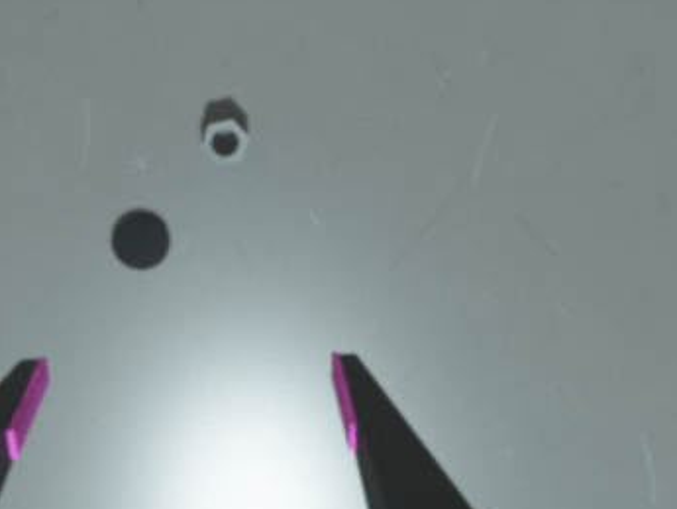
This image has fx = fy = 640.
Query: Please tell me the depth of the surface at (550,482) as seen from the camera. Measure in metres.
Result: 0.313 m.
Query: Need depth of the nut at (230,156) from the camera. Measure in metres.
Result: 0.235 m.
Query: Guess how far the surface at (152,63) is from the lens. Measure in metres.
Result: 0.227 m.
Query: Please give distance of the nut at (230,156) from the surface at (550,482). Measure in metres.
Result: 0.205 m.
